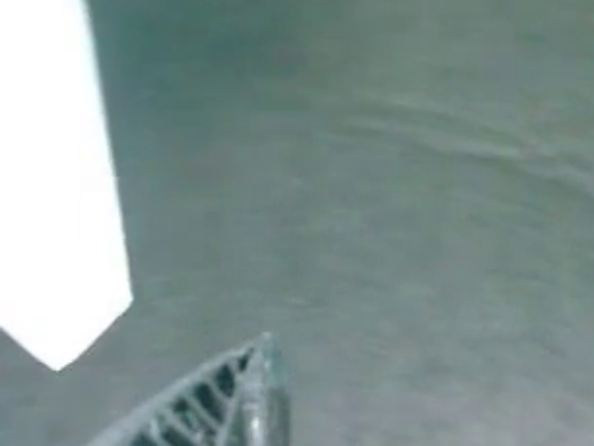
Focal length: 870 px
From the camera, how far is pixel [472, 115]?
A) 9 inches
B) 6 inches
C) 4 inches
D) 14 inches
A
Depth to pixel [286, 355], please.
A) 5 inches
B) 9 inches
B
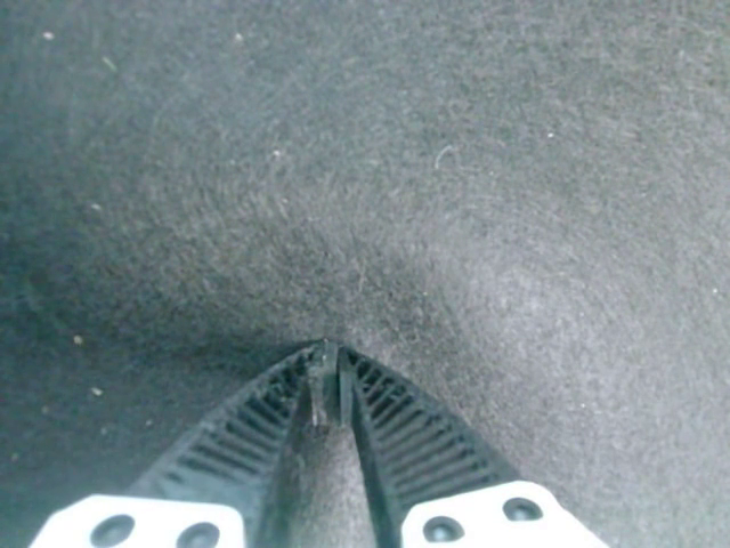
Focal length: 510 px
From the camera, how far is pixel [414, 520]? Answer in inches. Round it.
3 inches
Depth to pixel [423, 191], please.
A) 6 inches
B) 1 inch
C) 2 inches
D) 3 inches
A
